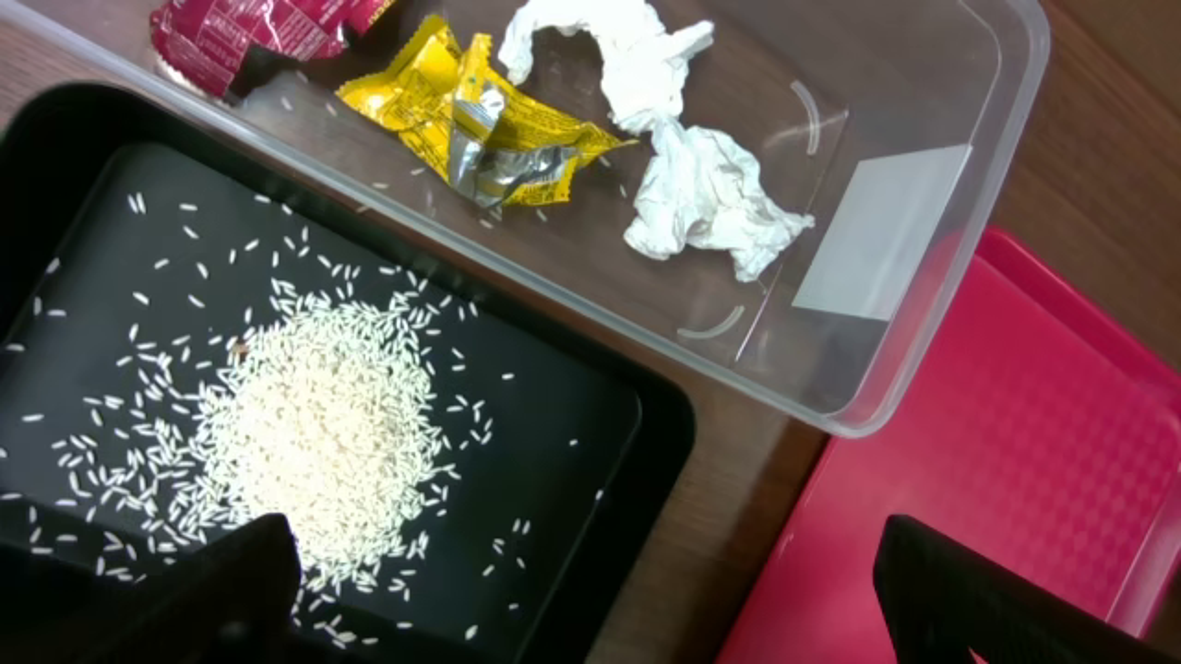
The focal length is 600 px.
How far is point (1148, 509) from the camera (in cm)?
41.4
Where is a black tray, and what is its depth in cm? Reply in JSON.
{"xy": [96, 148], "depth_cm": 22.0}
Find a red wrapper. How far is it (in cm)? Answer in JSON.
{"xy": [207, 30], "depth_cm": 21.4}
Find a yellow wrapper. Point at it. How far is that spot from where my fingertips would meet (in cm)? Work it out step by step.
Where the fingertips would meet: pixel (586, 546), depth ≈ 9.5 cm
Yellow wrapper: pixel (502, 144), depth ≈ 24.1 cm
Forward = object depth - fingertip depth = 24.1 - 9.5 = 14.6 cm
Right of the fingertips ≈ -3.5 cm
Down from the fingertips ≈ -11.0 cm
Distance = √(forward² + right² + down²) = √(14.6² + (-3.5)² + (-11.0)²) = 18.6 cm
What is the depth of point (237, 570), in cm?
8.0
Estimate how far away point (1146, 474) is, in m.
0.410
